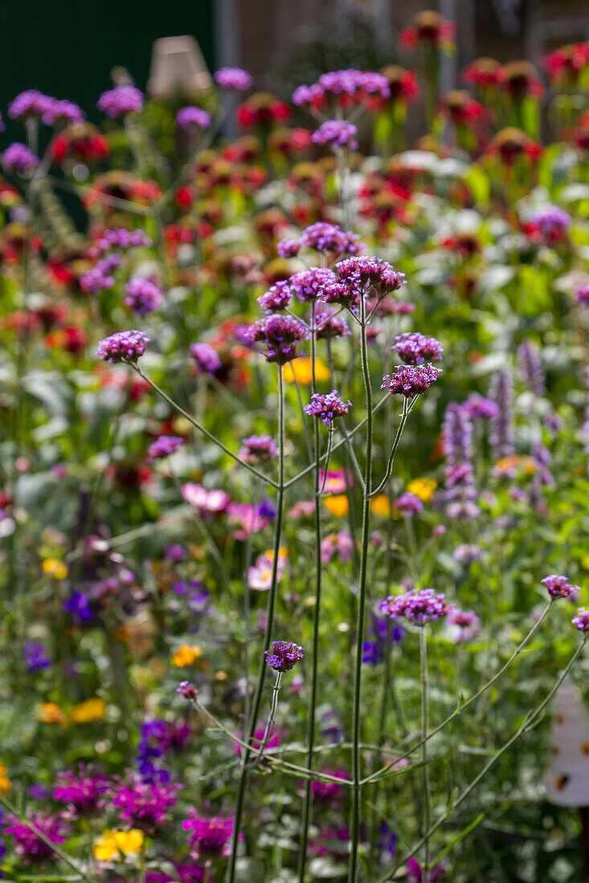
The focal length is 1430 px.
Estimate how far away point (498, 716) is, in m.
1.440
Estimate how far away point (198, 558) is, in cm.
167.0
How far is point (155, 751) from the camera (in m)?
1.413
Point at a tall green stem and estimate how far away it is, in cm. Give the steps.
Position in the image: (361, 608)
Opposite edges: (352, 881), (361, 299)
Size in pixels = sqrt((361 - 352)^2 + (881 - 299)^2) = 582 px
True size ≈ 42.4 cm
Distance from the camera = focal length * true size / size in pixels = 1430 * 42.4 / 582 = 104.2 cm
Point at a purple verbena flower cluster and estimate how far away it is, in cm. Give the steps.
Position in the image: (415, 606)
Opposite edges: (380, 607), (447, 605)
Size in pixels = sqrt((447 - 380)^2 + (607 - 605)^2) = 67 px
True size ≈ 5.1 cm
Distance from the camera = focal length * true size / size in pixels = 1430 * 5.1 / 67 = 108.9 cm
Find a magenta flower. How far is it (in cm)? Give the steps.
Position in the image: (144, 803)
Opposite edges: (112, 796), (173, 807)
Size in pixels = sqrt((173 - 112)^2 + (807 - 796)^2) = 62 px
True size ≈ 5.4 cm
Distance from the camera = focal length * true size / size in pixels = 1430 * 5.4 / 62 = 124.5 cm
